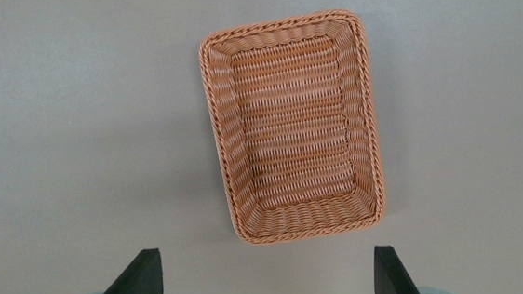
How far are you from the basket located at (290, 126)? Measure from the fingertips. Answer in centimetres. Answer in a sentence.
The basket located at (290, 126) sits 44.4 centimetres from the gripper's fingertips.

